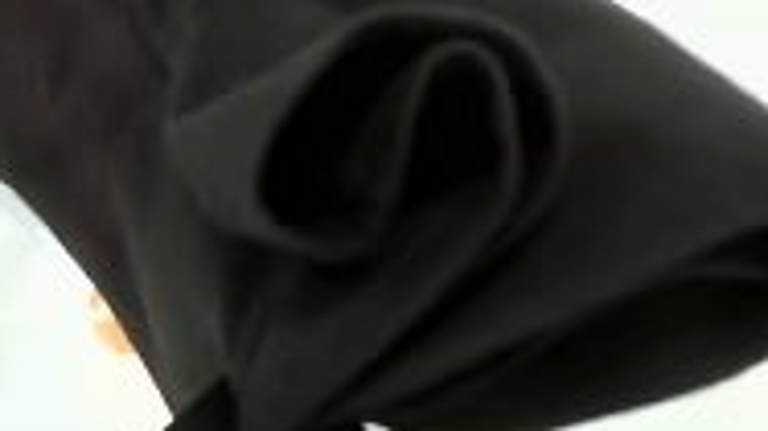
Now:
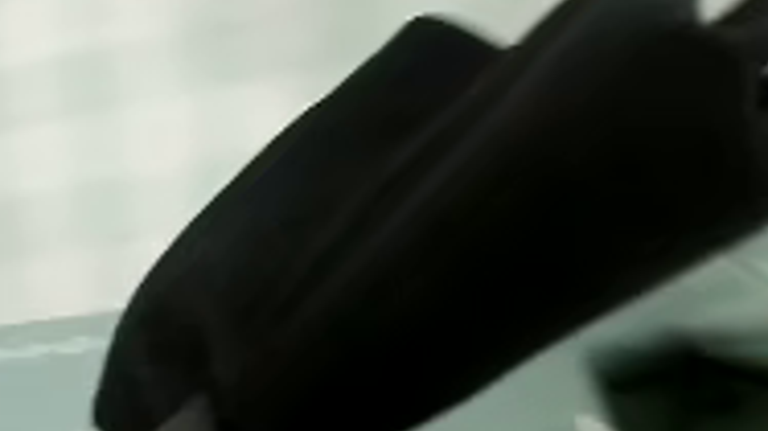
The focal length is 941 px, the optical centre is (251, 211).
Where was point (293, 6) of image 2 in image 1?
out of view
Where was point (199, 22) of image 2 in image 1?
out of view
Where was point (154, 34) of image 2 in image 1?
out of view
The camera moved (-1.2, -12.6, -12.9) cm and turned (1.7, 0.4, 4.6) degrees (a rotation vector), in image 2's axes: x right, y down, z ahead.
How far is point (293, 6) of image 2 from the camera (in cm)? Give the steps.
Match in image 1: out of view, so can't triangulate
Depth by eye ≈ 49.5 cm
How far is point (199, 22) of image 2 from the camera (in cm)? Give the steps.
Match in image 1: out of view, so can't triangulate
Depth by eye ≈ 51.4 cm
